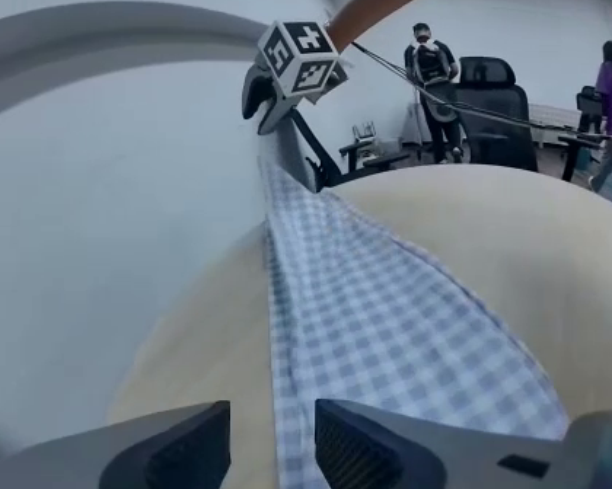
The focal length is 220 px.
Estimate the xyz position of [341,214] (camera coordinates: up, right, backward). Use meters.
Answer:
(0.057, 0.067, -0.423)

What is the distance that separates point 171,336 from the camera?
0.896ft

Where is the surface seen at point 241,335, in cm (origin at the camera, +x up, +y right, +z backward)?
(-10.9, -7.8, -24.2)

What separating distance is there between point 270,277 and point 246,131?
3.134 ft

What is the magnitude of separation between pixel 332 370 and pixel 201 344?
0.580 ft

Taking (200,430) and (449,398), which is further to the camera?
(449,398)

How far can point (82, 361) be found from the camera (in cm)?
32.1

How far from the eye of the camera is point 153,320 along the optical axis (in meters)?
0.522

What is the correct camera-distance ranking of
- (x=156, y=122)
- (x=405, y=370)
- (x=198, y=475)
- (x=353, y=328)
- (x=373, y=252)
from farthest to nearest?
1. (x=156, y=122)
2. (x=373, y=252)
3. (x=353, y=328)
4. (x=405, y=370)
5. (x=198, y=475)

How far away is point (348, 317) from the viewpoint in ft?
0.729

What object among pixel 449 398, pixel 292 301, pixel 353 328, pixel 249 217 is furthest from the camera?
pixel 249 217

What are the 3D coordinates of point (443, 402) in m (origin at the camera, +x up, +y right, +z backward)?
(-0.112, 0.109, -0.128)

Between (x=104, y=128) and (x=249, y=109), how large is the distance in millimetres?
466

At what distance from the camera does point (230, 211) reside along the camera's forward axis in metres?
0.885

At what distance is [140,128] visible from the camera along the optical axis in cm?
55.7

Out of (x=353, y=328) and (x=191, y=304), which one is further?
(x=191, y=304)

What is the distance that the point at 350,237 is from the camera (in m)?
0.349

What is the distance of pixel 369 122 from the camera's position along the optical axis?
3295 mm

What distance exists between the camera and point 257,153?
1089mm

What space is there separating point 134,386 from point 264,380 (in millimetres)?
206

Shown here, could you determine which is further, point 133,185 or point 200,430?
point 133,185

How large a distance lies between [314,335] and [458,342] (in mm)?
137

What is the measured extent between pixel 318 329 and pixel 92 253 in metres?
0.576
